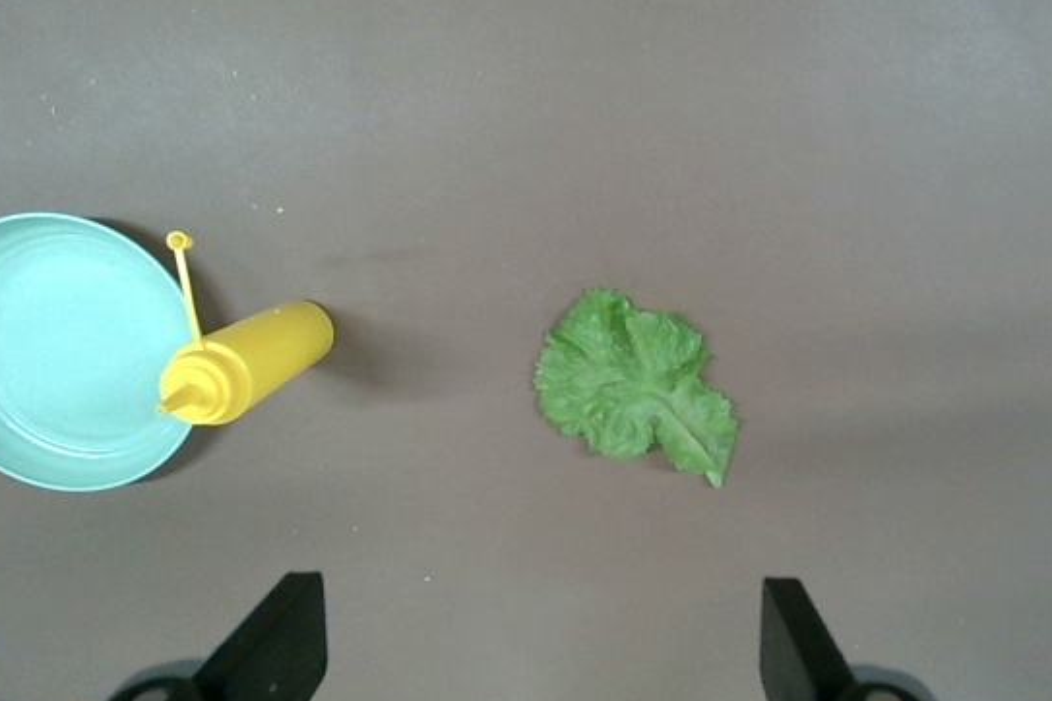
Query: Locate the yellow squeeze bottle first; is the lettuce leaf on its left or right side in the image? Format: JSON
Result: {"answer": "right"}
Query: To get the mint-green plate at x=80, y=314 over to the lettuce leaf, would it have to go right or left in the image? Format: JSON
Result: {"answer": "right"}
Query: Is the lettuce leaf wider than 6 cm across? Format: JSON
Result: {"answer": true}
